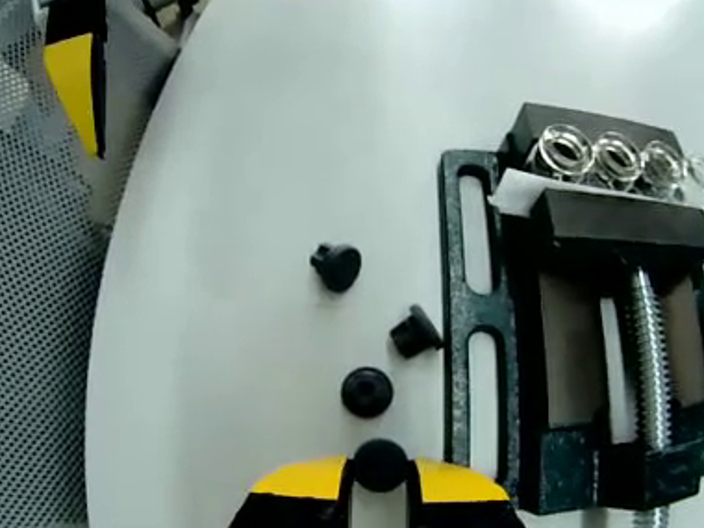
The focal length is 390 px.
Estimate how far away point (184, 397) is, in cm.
14.1
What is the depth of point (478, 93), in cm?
19.3
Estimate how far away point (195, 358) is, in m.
0.147
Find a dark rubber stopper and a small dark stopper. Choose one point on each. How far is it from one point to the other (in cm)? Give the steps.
Dark rubber stopper: at (380, 462), depth ≈ 11.9 cm
Small dark stopper: at (367, 391), depth ≈ 13.5 cm
Difference in the image plane ≈ 2.1 cm
Depth difference = 13.5 - 11.9 = 1.6 cm
Distance = √(difference in the image plane² + depth difference²) = √(2.1² + 1.6²) = 2.6 cm
